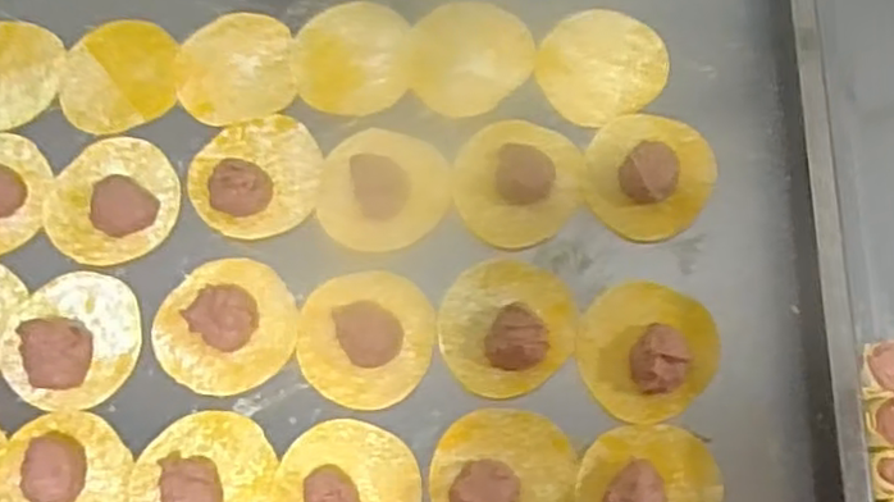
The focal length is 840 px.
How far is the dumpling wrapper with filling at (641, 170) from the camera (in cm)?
51.1
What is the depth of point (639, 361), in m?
0.472
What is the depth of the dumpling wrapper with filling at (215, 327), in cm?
48.9
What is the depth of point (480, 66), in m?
0.551
